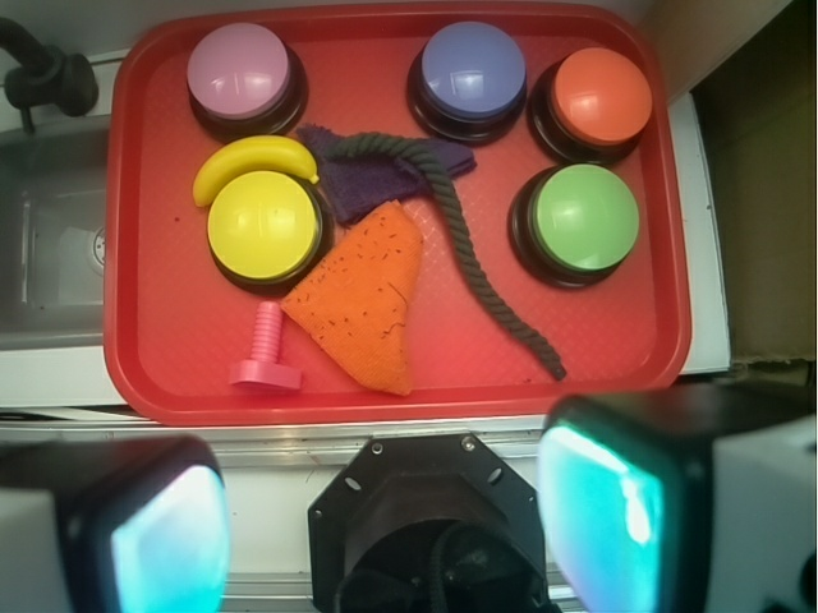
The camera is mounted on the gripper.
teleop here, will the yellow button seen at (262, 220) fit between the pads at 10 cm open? Yes
